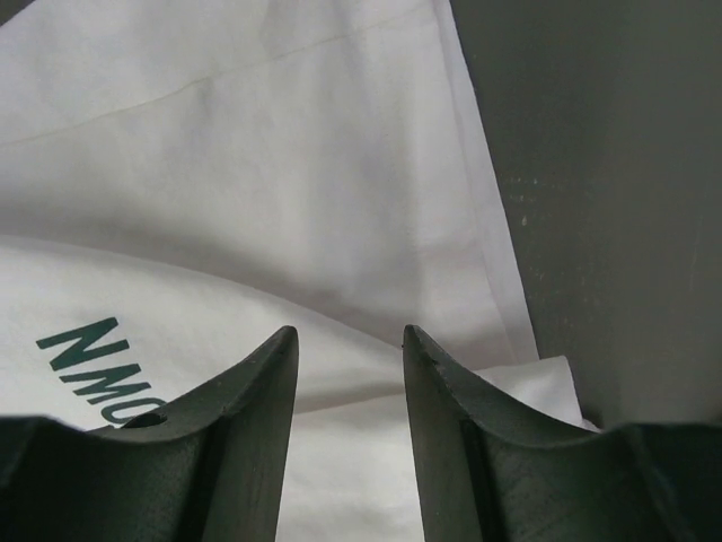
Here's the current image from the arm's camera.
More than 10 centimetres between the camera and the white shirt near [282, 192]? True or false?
true

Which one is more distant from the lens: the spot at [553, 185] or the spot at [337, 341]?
Out of the spot at [553, 185] and the spot at [337, 341], the one further from the camera is the spot at [337, 341].

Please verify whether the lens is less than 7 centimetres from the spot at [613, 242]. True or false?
false

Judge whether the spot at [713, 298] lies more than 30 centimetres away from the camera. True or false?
false

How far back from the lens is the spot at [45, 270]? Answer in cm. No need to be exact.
The camera is separated from the spot at [45, 270] by 18 centimetres.

